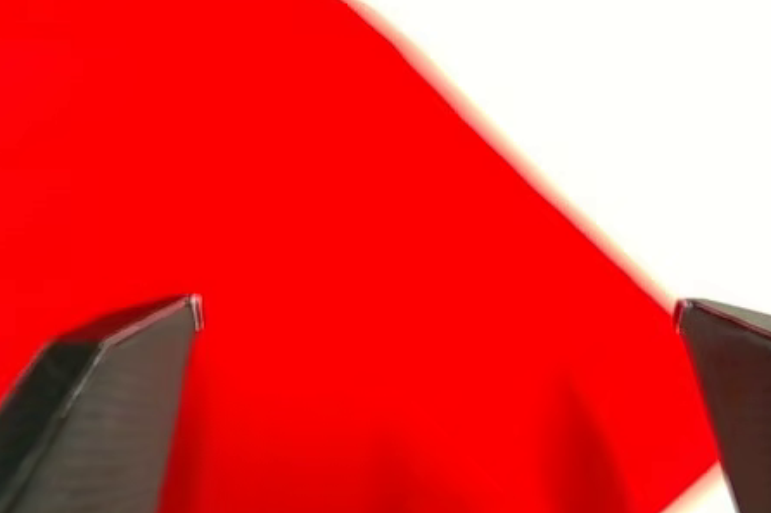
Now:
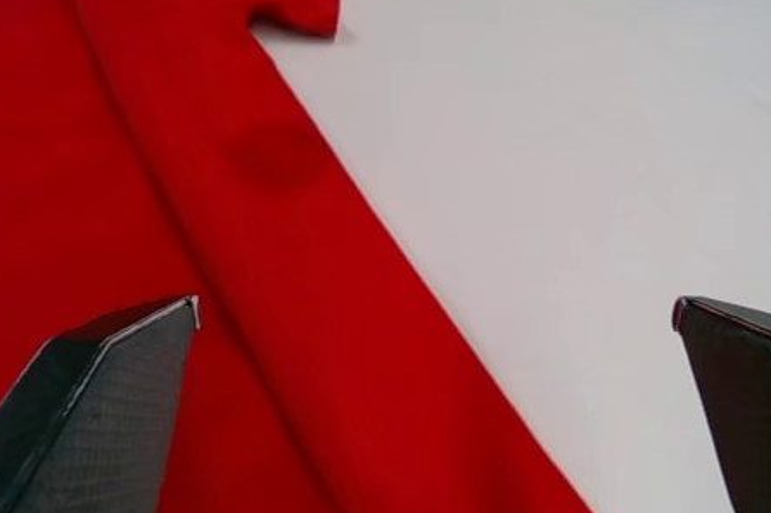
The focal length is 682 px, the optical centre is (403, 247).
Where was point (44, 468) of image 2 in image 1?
on the gripper
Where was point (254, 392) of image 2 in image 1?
hidden
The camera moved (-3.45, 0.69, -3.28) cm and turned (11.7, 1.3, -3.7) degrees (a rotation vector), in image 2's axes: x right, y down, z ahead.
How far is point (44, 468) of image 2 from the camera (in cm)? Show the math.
Same point in image 1: it moves with the camera, so can't triangulate
Depth ≈ 6.0 cm
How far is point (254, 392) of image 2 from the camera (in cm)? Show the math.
Same point in image 1: hidden, so can't triangulate
Depth ≈ 16.9 cm
